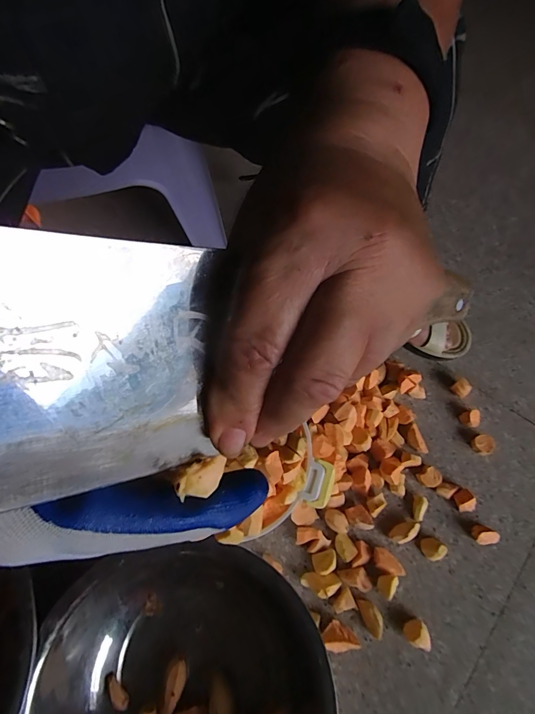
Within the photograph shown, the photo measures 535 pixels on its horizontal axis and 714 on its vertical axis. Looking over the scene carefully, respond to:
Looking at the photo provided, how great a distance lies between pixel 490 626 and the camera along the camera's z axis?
1.730 feet

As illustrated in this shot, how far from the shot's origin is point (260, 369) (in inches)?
4.42

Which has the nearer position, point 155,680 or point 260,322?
point 260,322

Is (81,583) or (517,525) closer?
(81,583)

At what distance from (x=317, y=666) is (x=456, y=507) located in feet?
0.976

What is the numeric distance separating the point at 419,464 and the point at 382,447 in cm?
6.1

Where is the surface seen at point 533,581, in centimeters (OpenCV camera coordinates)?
(37.8, 31.9, 54.4)

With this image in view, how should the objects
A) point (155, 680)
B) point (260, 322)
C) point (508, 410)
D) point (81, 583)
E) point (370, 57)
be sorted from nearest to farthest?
point (260, 322) < point (370, 57) < point (81, 583) < point (155, 680) < point (508, 410)

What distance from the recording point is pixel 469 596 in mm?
541

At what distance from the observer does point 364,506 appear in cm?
56.9

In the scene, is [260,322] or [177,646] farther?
[177,646]

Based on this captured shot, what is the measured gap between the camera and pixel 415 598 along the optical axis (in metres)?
0.538

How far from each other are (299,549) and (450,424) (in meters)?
0.310

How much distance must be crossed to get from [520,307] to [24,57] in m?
0.776

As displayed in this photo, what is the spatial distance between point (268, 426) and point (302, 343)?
0.036 m

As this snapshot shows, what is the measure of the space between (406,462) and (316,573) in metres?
0.206

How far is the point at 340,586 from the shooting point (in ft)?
1.749

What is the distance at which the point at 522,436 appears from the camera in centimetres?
61.3

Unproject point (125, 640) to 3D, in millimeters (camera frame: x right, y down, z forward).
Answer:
(-193, 385, 520)

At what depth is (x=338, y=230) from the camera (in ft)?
0.336

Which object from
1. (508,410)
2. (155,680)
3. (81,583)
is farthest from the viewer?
(508,410)

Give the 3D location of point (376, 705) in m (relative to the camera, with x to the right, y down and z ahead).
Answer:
(0.142, 0.451, 0.496)

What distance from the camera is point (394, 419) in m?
0.601
